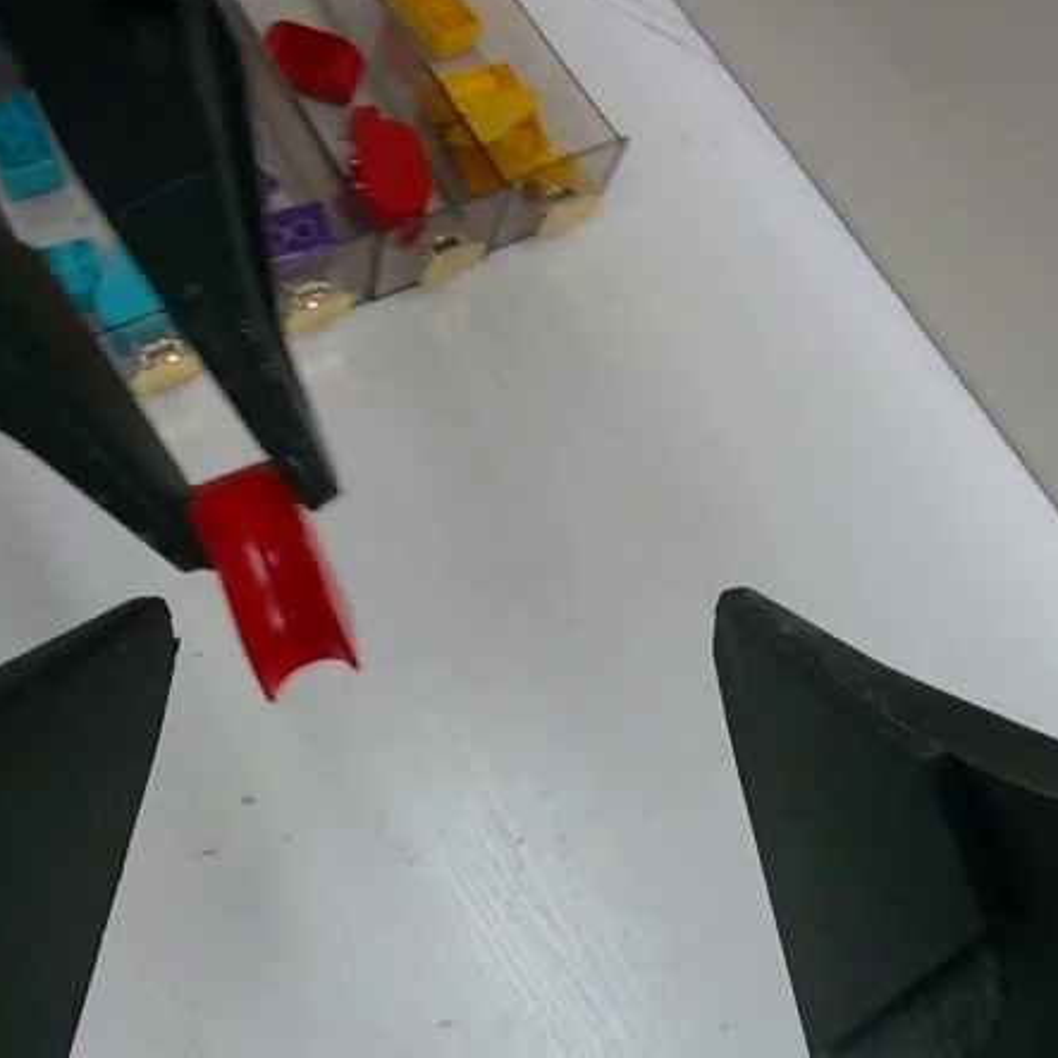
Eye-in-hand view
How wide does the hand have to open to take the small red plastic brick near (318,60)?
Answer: 3.7 centimetres
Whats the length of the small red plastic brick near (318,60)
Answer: 5.5 centimetres
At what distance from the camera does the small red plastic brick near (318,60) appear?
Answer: 55.5 centimetres
